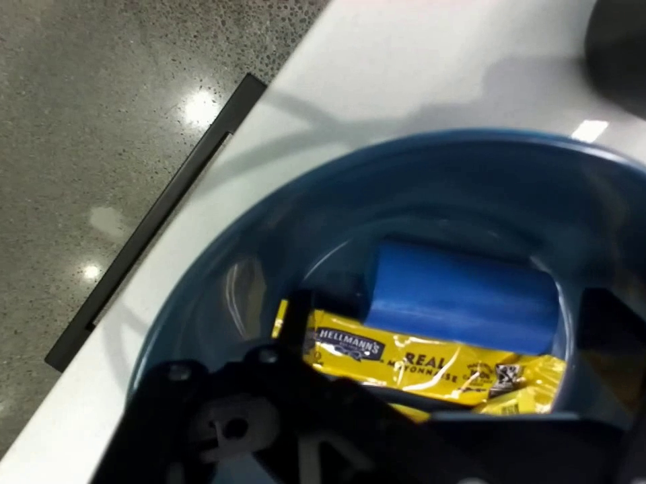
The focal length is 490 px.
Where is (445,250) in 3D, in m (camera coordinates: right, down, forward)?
(0.042, 0.003, 0.166)

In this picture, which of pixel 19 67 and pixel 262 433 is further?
pixel 19 67

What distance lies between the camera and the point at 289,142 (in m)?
0.172

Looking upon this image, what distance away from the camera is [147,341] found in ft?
0.389

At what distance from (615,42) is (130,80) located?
1016 mm

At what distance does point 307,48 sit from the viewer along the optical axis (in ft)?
0.539

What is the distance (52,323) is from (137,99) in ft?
1.747

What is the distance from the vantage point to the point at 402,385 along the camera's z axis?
178 millimetres

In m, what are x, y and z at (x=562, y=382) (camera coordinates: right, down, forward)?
(0.093, 0.054, 0.185)

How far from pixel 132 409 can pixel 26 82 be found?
1114mm

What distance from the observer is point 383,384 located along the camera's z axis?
178mm

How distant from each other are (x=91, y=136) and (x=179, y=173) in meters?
0.849

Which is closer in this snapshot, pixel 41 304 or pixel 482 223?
pixel 482 223

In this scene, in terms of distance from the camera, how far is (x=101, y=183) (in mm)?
1055

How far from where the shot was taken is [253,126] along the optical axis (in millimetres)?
171

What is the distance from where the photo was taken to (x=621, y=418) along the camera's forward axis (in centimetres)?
17.7

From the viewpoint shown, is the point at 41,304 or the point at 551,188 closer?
the point at 551,188
